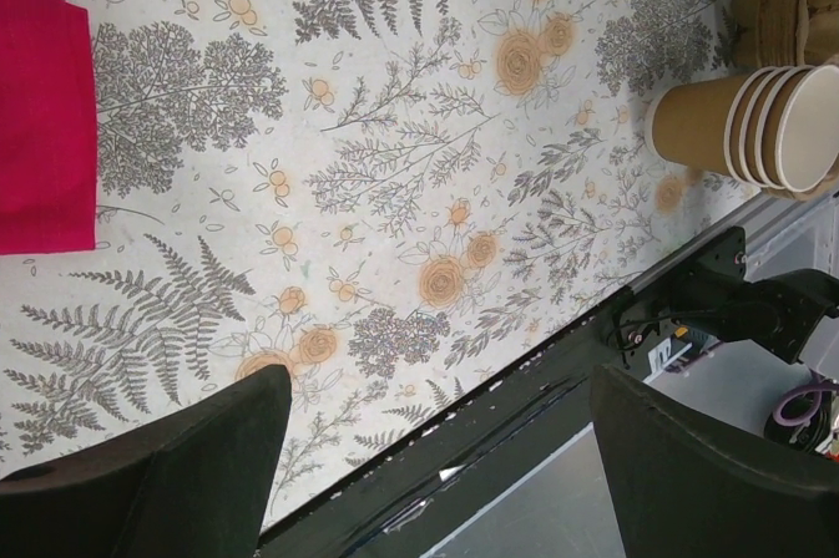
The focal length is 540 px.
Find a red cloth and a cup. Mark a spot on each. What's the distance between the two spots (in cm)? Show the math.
Red cloth: at (9, 146), depth ≈ 25.4 cm
Cup: at (809, 113), depth ≈ 37.8 cm
Difference in the image plane ≈ 47.1 cm
Depth difference = 37.8 - 25.4 = 12.4 cm
Distance = √(difference in the image plane² + depth difference²) = √(47.1² + 12.4²) = 48.7 cm
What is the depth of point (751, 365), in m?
0.709
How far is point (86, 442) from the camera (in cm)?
32.2
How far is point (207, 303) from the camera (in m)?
0.333
